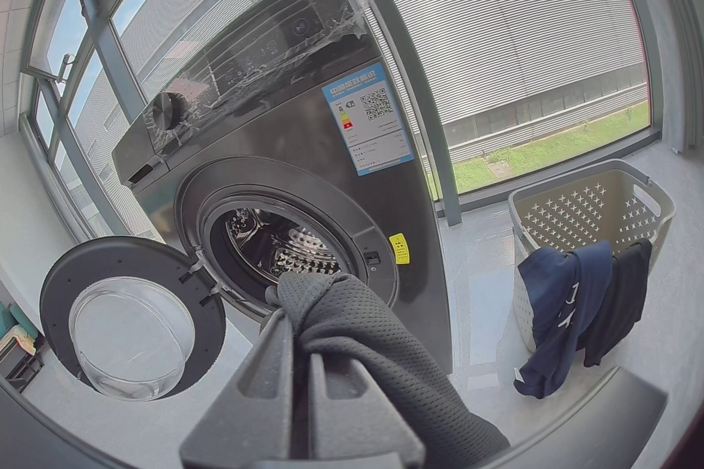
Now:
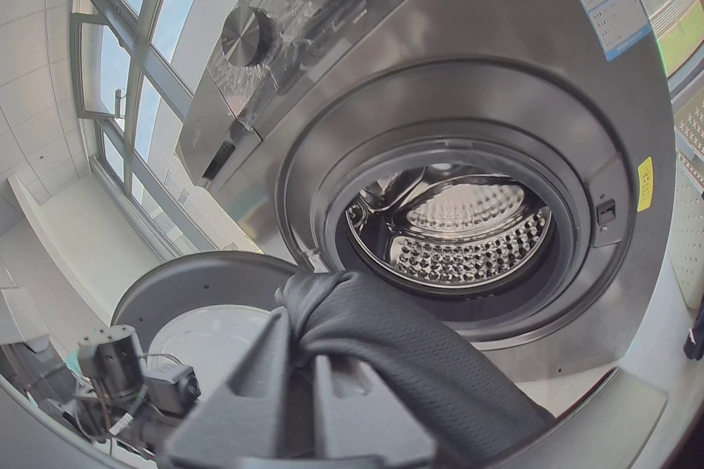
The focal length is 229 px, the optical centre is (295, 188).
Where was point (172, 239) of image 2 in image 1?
[86, 216]
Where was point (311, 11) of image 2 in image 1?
[200, 115]
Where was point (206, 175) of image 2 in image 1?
[130, 180]
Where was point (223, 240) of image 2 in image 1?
[136, 226]
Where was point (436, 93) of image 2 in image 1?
[259, 173]
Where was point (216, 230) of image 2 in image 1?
[130, 213]
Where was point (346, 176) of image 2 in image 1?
[215, 203]
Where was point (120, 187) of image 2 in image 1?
[44, 152]
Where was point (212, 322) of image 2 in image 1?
[121, 287]
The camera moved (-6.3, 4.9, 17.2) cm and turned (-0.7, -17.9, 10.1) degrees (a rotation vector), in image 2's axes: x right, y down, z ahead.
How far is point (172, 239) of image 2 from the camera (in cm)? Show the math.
Match in image 1: (86, 216)
Lens distortion: too large to triangulate
Depth ≈ 332.1 cm
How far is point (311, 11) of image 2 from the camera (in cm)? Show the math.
Match in image 1: (200, 115)
Lens distortion: too large to triangulate
Depth ≈ 15.0 cm
